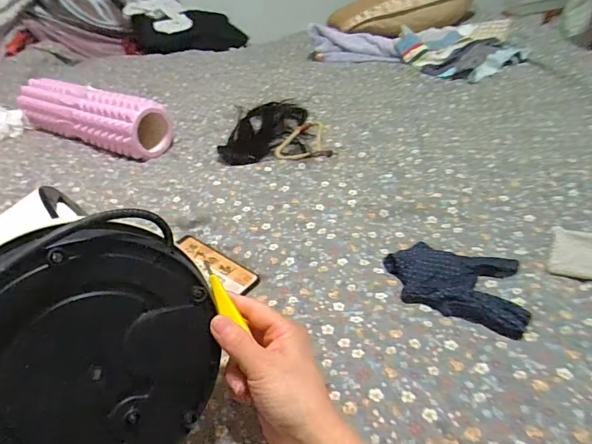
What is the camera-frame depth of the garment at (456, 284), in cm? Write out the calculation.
Opposite edges: (383, 265), (531, 315)
Actual span parallel to the image plane ≈ 18.3 cm
Span in pixels = √((531 - 383)² + (315 - 265)²) = 156 px
Focal length ≈ 410 px
Distance = focal length × actual span / span in pixels = 410 × 18.3 / 156 = 48.1 cm
